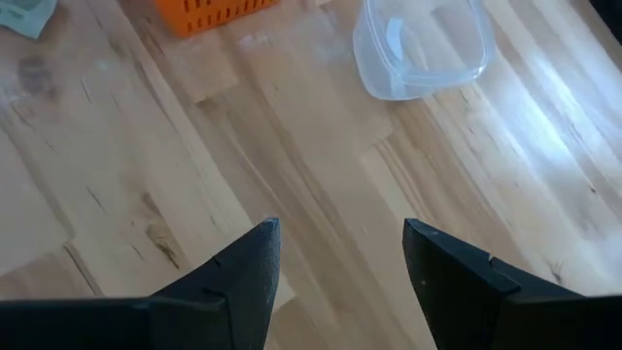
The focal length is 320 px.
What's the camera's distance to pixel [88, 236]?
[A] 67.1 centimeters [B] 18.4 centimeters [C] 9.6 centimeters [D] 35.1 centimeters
B
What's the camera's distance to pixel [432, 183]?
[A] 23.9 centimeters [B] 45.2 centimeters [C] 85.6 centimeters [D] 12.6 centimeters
A
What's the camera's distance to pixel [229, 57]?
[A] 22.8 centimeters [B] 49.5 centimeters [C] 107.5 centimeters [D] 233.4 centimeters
A
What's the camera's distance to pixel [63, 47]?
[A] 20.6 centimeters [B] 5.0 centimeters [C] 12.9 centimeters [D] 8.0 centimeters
A
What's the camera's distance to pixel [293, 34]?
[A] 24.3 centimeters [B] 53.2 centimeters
A
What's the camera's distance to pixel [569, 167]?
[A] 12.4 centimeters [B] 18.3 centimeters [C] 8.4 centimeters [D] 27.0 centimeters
D
